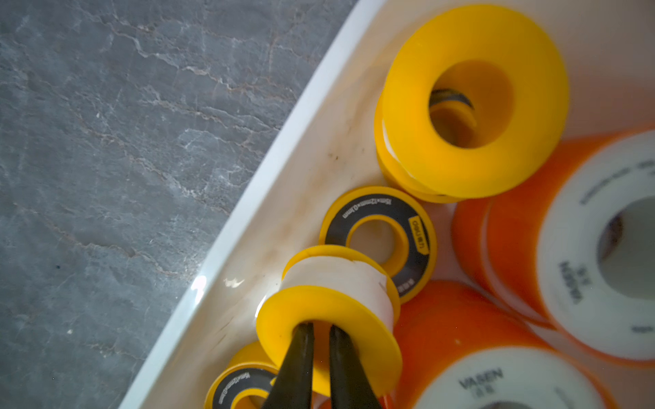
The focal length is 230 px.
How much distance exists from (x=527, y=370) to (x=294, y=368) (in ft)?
0.240

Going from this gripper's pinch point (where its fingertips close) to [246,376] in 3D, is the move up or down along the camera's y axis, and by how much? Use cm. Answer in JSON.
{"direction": "down", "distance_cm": 2.9}

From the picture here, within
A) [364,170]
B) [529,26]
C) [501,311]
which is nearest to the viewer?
[529,26]

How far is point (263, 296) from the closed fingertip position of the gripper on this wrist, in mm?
46

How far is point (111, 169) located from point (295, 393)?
0.154m

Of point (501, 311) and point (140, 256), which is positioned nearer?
point (501, 311)

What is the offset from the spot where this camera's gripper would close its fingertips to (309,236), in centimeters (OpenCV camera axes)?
(-0.6, -3.3, 3.2)

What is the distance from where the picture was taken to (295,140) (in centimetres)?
6.2

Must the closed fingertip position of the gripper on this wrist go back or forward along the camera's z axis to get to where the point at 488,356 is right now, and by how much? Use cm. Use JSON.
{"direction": "back", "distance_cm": 2.3}

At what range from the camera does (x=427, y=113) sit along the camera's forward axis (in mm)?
77

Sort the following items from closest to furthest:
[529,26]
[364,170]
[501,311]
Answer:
[529,26] → [501,311] → [364,170]

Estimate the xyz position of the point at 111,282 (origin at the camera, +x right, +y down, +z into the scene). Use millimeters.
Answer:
(-127, 45, 139)

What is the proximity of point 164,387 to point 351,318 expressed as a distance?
2.67 inches

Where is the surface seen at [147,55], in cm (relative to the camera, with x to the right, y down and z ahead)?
(-9.9, -7.9, 13.1)

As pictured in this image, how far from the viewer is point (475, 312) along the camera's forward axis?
88mm

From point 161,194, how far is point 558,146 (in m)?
0.185

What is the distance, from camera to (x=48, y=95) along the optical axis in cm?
13.6

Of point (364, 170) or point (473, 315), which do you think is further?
point (364, 170)

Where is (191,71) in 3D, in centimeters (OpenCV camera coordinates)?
(-7.3, -6.9, 13.0)

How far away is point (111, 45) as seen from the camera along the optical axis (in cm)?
13.2

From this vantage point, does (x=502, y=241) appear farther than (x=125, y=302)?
No

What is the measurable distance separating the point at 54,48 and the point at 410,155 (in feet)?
0.683

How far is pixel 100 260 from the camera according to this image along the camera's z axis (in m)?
0.139

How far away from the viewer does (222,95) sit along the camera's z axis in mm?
129

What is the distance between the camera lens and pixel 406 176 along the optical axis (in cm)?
9.0

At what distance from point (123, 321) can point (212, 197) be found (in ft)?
0.301

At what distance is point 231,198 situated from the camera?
13.2 cm
